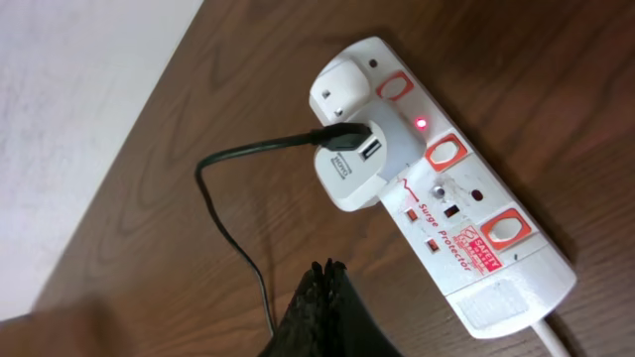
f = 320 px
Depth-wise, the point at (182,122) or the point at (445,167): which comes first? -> the point at (445,167)
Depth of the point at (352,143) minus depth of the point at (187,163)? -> -21.7 cm
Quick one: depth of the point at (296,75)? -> 29.2 cm
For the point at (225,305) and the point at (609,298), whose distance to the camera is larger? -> the point at (225,305)
